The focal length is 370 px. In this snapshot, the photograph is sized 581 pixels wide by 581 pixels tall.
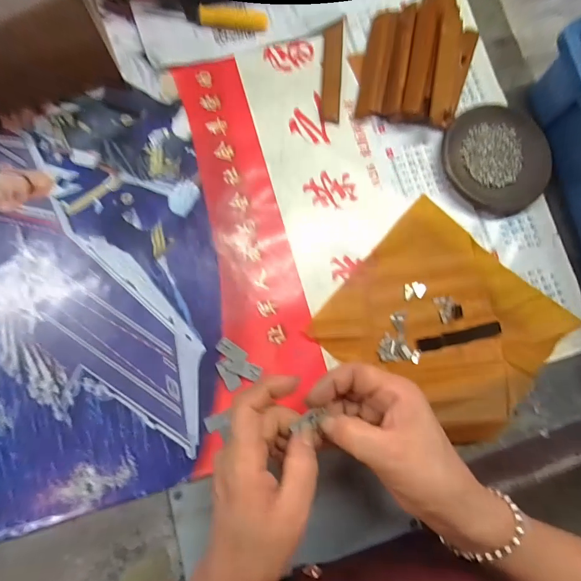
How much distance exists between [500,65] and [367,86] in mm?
166

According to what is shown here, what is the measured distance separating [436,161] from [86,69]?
35.9cm

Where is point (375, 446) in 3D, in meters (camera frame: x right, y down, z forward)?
(0.055, 0.100, 0.235)

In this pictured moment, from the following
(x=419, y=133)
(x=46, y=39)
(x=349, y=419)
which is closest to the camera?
(x=349, y=419)

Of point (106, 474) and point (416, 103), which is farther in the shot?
point (416, 103)

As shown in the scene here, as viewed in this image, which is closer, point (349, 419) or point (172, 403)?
point (349, 419)

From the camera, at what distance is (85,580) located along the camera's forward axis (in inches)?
11.87

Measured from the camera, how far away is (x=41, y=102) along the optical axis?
36.4cm

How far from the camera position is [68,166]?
13.98 inches

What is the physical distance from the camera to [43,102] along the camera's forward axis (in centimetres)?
36.4

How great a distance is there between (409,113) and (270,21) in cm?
18.2

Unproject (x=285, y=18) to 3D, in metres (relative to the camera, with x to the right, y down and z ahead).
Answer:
(-0.006, -0.295, 0.397)

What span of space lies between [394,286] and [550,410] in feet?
0.63

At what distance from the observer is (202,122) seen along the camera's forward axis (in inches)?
14.76

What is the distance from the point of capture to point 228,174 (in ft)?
1.21

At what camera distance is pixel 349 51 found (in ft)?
1.32

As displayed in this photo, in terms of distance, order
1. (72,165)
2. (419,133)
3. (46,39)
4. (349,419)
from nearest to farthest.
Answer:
(349,419) < (46,39) < (72,165) < (419,133)

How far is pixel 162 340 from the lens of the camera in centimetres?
33.8

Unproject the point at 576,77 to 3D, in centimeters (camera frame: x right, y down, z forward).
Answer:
(26.4, -19.7, 33.8)

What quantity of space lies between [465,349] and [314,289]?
16.0 centimetres

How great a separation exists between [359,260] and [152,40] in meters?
0.31

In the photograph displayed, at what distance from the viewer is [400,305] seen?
14.11 inches

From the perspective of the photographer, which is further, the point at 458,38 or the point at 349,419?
the point at 458,38
